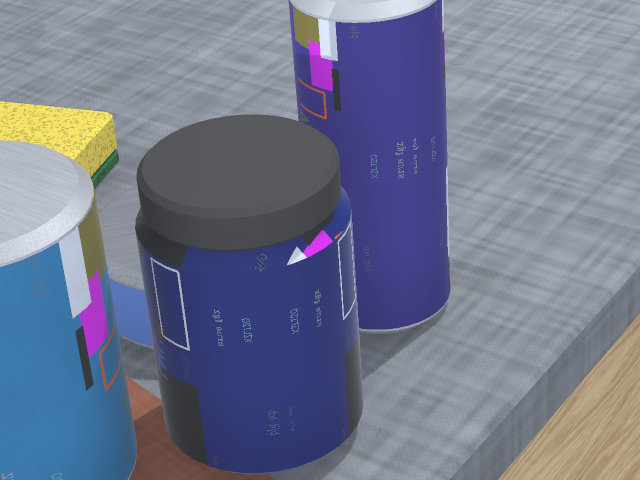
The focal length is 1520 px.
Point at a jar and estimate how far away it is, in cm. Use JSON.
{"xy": [251, 292], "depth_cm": 45.9}
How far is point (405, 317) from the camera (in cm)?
56.3
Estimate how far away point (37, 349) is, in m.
0.448
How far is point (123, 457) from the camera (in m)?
0.495
